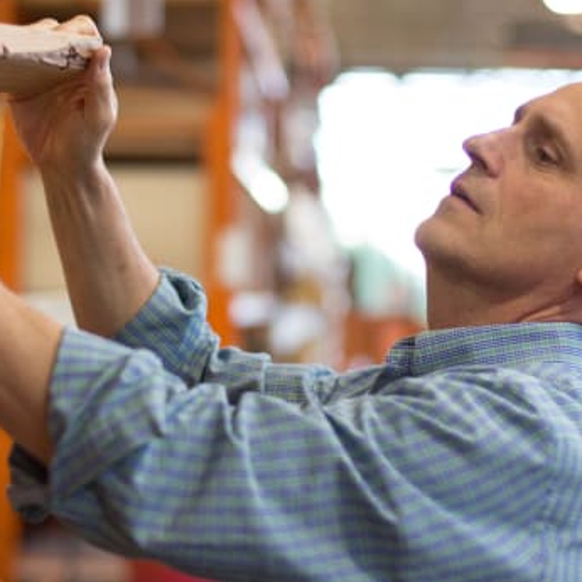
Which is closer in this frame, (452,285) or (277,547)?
(277,547)

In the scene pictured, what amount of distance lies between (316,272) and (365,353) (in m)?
2.95

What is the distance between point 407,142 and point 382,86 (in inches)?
54.3

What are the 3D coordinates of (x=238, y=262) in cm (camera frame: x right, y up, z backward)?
(-22, 12, -576)

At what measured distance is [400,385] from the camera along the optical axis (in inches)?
61.2

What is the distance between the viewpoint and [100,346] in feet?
4.27

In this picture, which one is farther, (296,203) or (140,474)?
(296,203)

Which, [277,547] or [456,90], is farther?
[456,90]

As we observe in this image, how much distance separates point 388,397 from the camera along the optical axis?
149cm

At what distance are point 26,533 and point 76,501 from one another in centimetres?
587

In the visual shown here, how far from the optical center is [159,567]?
17.9 feet

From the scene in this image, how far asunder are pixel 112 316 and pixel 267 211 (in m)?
6.74

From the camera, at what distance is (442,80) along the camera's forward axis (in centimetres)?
2643

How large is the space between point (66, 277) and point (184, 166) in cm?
502

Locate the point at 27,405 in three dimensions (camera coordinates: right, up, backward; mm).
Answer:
(-243, -106, -1275)

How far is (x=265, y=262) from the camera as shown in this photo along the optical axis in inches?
334

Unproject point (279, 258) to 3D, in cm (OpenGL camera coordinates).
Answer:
(-8, 22, -952)

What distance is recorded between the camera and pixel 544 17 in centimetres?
2175

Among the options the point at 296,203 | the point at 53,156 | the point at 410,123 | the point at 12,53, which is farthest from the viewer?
the point at 410,123

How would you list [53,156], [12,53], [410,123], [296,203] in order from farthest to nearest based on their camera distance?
[410,123] > [296,203] > [53,156] > [12,53]

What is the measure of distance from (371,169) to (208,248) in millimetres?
20287

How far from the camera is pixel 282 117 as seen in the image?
32.1 ft

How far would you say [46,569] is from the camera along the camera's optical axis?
6030 mm
